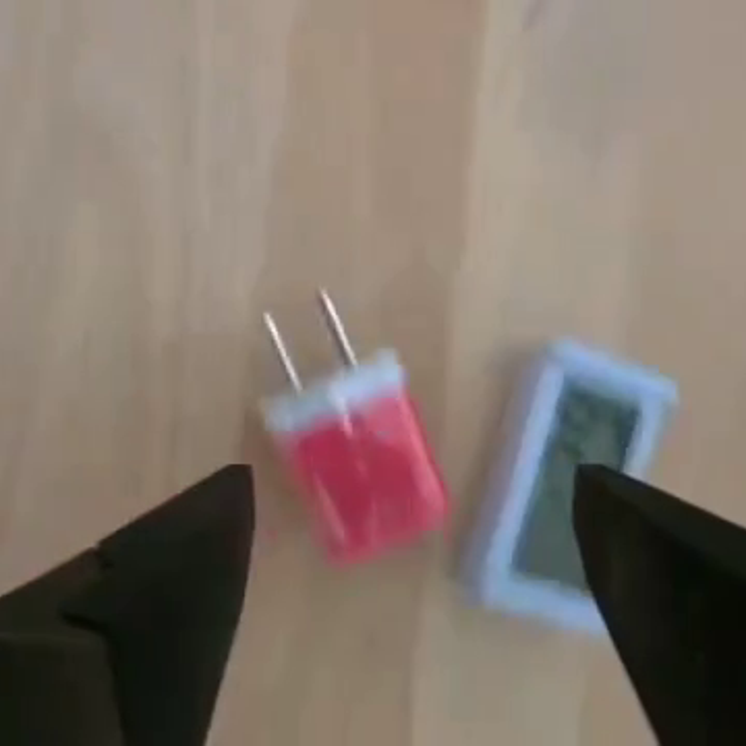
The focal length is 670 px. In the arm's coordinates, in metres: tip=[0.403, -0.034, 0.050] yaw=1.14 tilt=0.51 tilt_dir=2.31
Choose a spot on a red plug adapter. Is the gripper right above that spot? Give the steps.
Red plug adapter: at (361, 461)
Where the gripper would land: (379, 484)
Gap right in the picture ≈ -0.003 m
Gap up in the picture ≈ 0.005 m
Picture right, in the arm's axes = (cos(yaw), sin(yaw)) = (cos(1.14), sin(1.14)) = (0.418, 0.909)
Picture up, in the arm's axes = (-sin(yaw), cos(yaw)) = (-0.909, 0.418)
Move = gap right × picture right + gap up × picture up = -0.003 × (0.418, 0.909) + 0.005 × (-0.909, 0.418) = (-0.006, -0.001) m
Target = tip + move = (0.403, -0.034) + (-0.006, -0.001) = (0.397, -0.035) m
Distance to move = √((-0.006)² + (-0.001)²) = 0.006 m
Lined up (within 0.02 m)? 0.006 < 0.02, so yes
